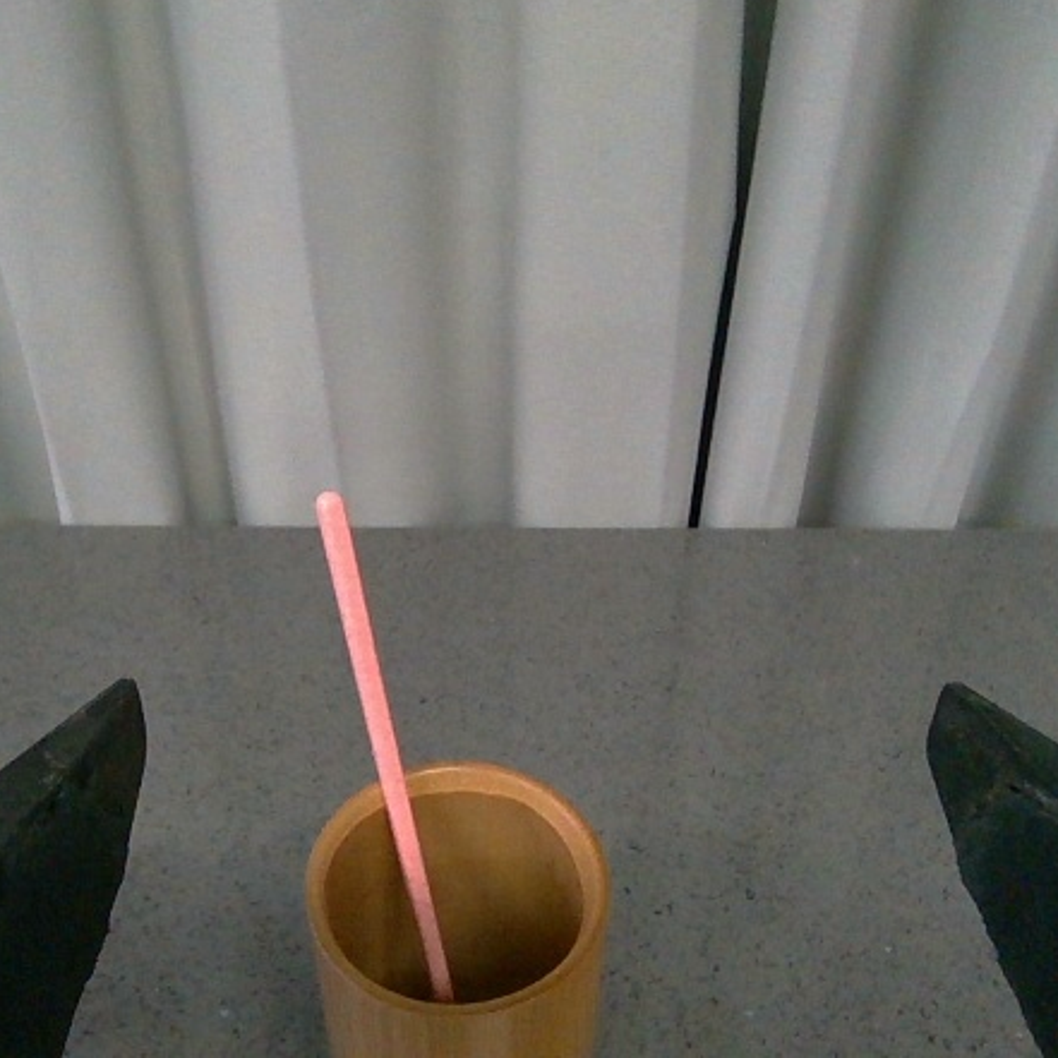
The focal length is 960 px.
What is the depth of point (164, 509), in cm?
66.9
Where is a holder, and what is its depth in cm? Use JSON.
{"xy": [457, 927], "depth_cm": 31.0}
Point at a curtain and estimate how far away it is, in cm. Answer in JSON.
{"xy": [728, 219], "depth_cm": 56.9}
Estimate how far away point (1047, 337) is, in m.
0.62
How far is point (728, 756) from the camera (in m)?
0.47
